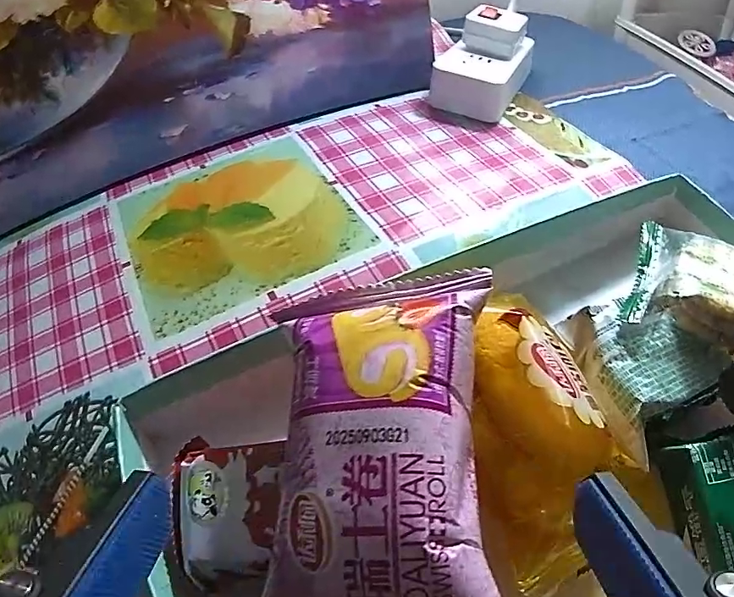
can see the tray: yes
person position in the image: no person visible
